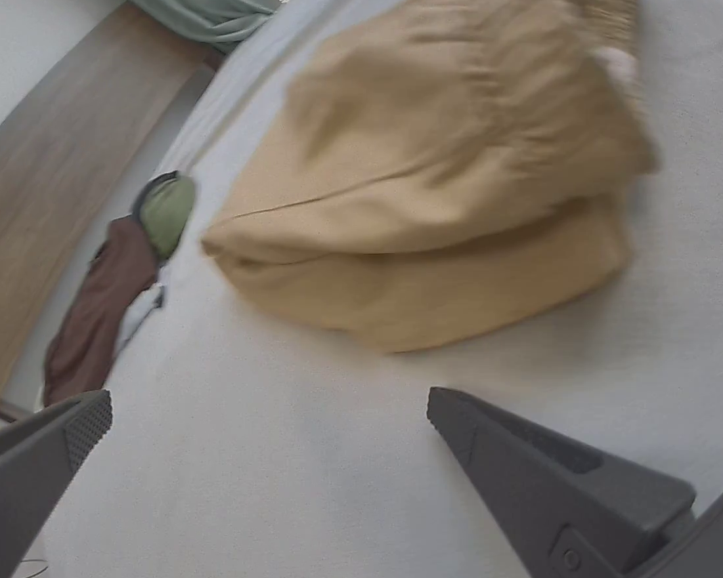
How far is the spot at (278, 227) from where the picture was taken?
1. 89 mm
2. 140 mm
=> 2
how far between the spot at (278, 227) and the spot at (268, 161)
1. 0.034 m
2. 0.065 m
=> 2
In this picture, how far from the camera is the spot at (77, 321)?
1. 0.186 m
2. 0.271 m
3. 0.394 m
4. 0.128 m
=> 3
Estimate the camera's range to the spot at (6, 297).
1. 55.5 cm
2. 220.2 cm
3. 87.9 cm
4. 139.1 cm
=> 1
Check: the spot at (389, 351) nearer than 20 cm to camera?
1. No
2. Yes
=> 2
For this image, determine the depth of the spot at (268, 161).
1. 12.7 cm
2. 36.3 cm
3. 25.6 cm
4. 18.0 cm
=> 4
